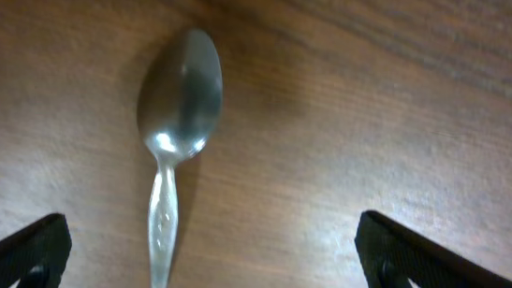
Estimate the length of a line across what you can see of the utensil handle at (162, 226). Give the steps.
Physical span ≈ 1.2 cm
Edges: (148, 226), (177, 226)
Span in pixels = 177 - 148 = 29 px
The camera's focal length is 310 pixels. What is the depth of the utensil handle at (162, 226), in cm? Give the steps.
Depth = focal length × physical span / span in pixels = 310 × 1.2 / 29 = 12.8 cm
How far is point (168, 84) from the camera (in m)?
0.10
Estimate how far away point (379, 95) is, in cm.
11.1
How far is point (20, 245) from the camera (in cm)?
7.2
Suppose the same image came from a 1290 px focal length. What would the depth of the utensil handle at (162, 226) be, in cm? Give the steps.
Depth = focal length × physical span / span in pixels = 1290 × 1.2 / 29 = 53.4 cm
